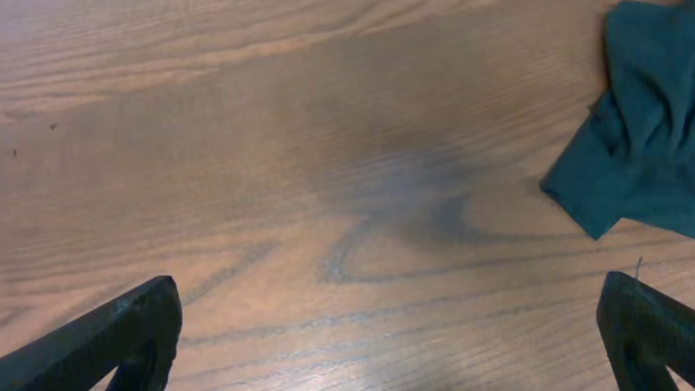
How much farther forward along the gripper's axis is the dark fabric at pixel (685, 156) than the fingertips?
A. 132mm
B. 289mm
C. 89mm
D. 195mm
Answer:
D.
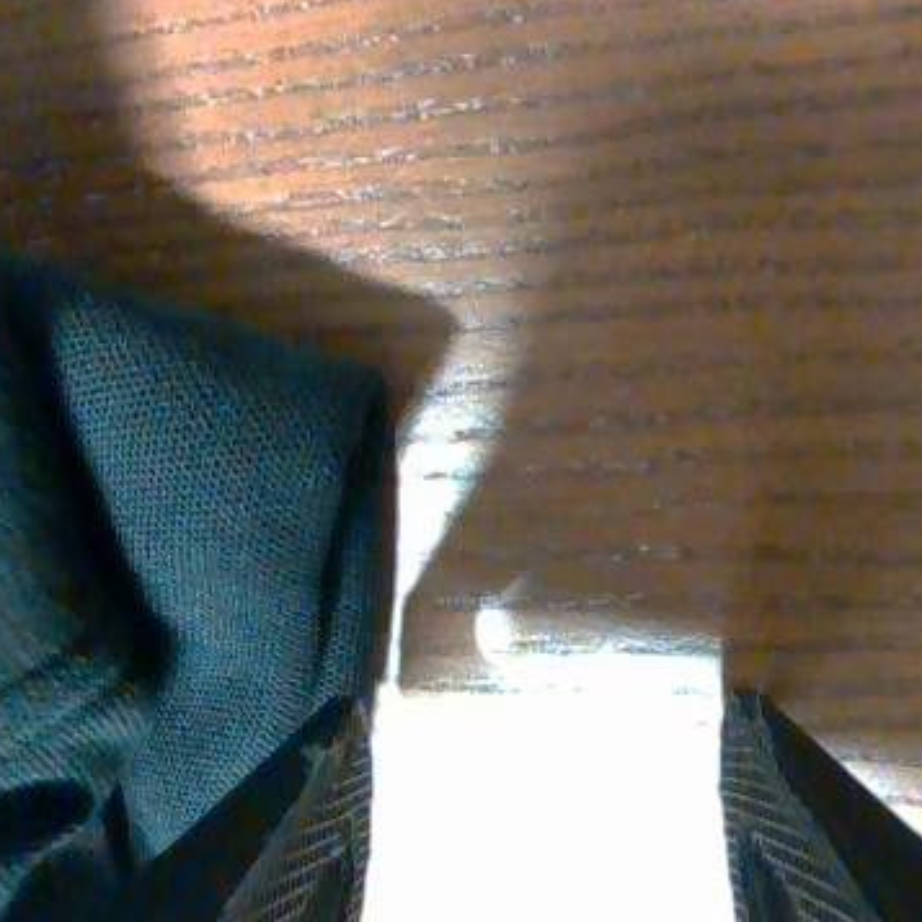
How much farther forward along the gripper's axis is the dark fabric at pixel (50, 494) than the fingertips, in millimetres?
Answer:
11mm
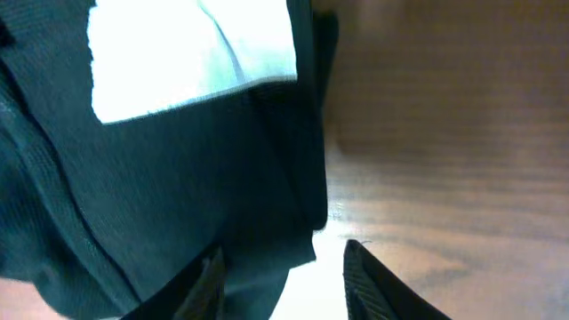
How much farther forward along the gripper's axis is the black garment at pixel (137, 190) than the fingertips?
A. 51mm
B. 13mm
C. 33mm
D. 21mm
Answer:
C.
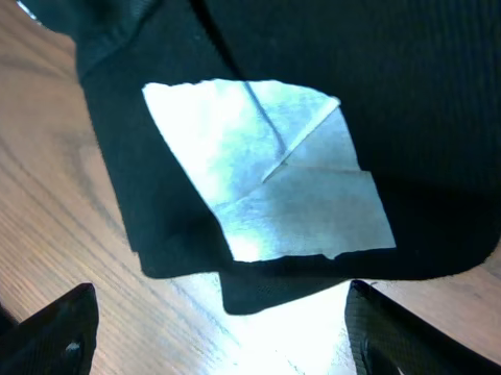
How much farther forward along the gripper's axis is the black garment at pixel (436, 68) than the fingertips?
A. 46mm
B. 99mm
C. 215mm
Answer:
A.
